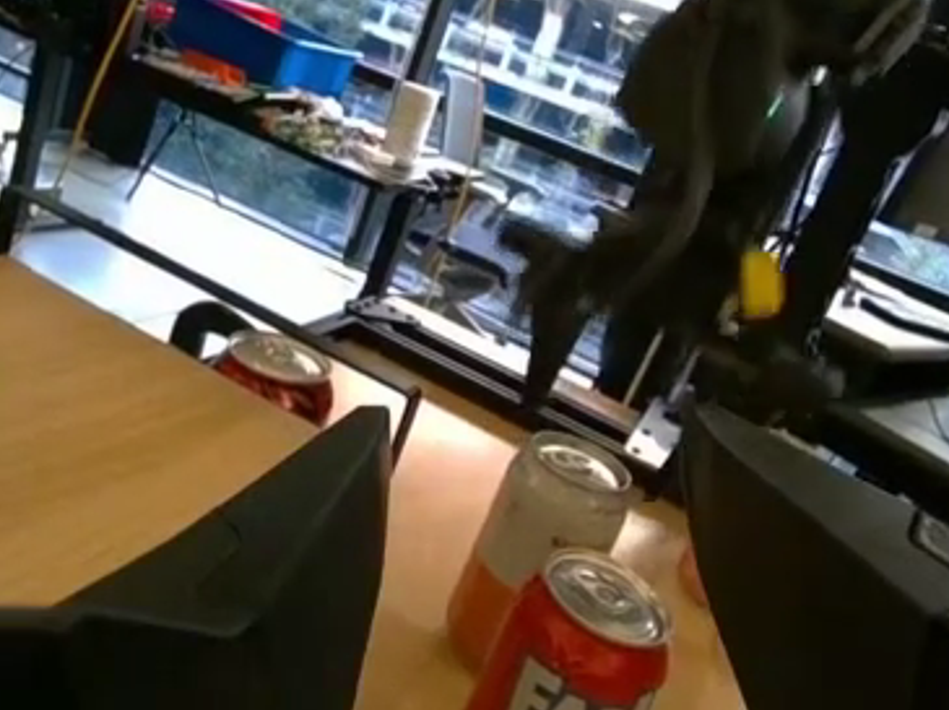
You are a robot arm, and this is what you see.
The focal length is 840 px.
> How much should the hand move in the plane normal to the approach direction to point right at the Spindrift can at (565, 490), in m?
Go 0.043 metres right and 0.177 metres down.
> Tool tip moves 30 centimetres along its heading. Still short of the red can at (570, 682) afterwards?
Nope.
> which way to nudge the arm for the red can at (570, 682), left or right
Right, no doubt.
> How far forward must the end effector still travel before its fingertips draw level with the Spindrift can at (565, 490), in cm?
That'd be 26.0 centimetres.
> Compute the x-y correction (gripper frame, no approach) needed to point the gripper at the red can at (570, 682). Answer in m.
Move the gripper 0.032 metres right and 0.182 metres down.
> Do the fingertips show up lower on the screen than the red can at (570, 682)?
Nope.
